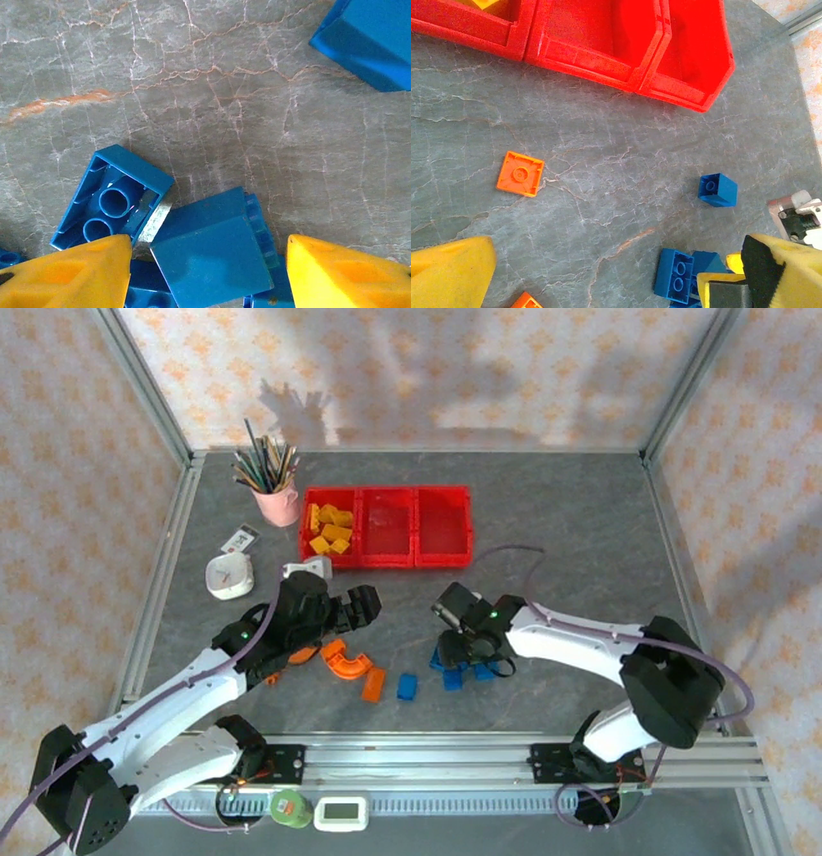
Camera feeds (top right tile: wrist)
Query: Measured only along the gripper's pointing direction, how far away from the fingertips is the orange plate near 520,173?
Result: The orange plate near 520,173 is 12 cm ahead.
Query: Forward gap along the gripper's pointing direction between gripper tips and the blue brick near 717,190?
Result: I'd say 20 cm.
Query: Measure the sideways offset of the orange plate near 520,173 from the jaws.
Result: Just about 8 cm left.
